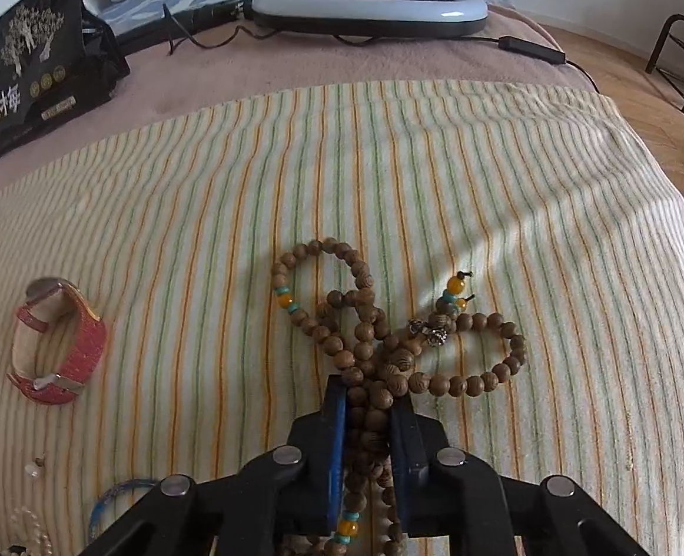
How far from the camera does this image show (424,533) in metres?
0.063

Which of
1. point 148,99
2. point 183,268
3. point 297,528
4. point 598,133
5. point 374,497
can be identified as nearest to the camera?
point 297,528

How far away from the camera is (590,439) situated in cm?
10.7

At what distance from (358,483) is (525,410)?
6.7 cm

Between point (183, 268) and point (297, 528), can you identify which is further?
point (183, 268)

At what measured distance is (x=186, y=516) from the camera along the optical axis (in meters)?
0.056

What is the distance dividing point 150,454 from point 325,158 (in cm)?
15.9

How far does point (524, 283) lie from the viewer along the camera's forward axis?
140 millimetres

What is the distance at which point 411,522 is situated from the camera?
6.2 centimetres

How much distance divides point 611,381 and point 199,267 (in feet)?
0.612

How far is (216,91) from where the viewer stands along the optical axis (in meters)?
0.241

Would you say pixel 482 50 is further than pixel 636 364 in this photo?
Yes

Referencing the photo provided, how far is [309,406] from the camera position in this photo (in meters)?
0.122

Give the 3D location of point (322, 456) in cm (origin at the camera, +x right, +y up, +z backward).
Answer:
(-0.5, -4.2, -7.9)

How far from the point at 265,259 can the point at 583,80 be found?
0.328 meters

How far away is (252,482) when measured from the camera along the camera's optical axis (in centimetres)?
6.7

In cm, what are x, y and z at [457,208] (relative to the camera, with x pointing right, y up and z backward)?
(5.3, 3.3, -16.1)
